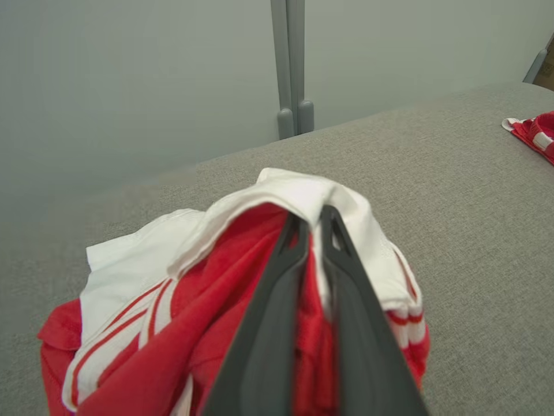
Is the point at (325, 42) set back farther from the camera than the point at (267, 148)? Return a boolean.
True
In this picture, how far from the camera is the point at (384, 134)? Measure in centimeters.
Around 34 cm
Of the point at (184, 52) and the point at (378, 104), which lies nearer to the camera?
The point at (184, 52)
